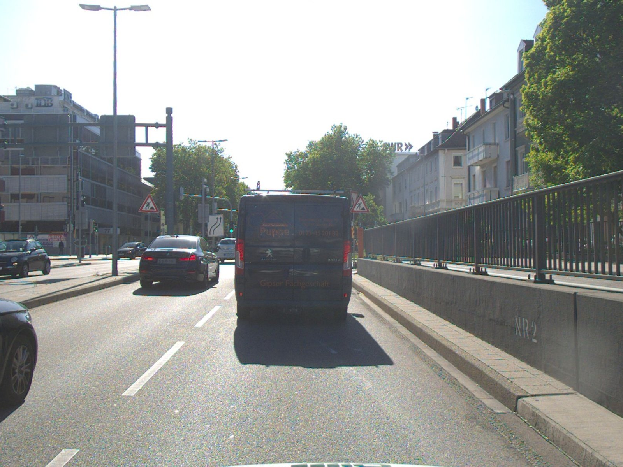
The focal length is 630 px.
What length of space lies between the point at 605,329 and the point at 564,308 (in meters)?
0.74

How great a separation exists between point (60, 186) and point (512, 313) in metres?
78.6

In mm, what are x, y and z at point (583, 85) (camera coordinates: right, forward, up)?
(8813, 20414, 4590)

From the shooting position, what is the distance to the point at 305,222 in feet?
34.4

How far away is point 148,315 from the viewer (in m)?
11.8

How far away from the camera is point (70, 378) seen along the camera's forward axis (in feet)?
21.6

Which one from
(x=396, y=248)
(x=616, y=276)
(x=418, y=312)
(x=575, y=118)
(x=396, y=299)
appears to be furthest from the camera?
(x=575, y=118)

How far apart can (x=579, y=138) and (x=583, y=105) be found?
1728 millimetres

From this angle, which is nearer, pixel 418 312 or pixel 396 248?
pixel 418 312

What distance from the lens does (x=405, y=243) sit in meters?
15.7

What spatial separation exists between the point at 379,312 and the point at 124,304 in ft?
17.8

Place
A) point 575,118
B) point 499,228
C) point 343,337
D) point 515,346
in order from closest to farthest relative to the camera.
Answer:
point 515,346
point 499,228
point 343,337
point 575,118

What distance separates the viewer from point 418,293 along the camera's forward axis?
1260cm

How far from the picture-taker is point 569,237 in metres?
6.53

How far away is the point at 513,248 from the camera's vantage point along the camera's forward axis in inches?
322

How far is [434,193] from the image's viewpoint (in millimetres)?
74667

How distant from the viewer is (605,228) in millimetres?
5830

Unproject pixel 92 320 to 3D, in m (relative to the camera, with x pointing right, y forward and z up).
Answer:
(-3.82, 10.93, -1.45)

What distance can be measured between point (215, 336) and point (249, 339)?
57 centimetres

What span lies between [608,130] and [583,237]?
18.4 m

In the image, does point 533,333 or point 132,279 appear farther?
point 132,279

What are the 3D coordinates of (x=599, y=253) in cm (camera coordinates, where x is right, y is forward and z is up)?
(270, 592, -18)

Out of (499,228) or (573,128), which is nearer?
(499,228)
